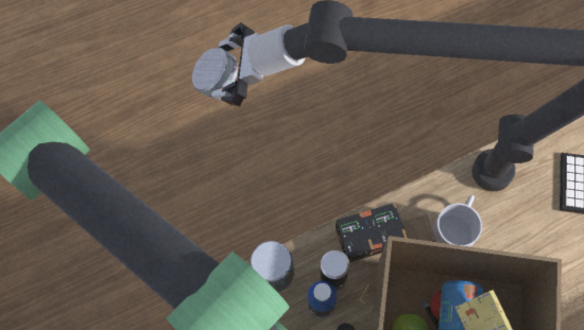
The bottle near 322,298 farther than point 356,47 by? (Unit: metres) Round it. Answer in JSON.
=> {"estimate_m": 0.2}
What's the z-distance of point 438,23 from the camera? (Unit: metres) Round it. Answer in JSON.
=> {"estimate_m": 1.0}
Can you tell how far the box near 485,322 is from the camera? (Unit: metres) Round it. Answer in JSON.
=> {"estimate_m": 1.1}
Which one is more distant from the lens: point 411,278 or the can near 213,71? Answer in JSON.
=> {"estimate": "point 411,278"}
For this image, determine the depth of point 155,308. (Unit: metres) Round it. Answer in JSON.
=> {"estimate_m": 2.0}
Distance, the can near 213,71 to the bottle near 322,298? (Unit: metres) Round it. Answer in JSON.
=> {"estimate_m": 0.4}
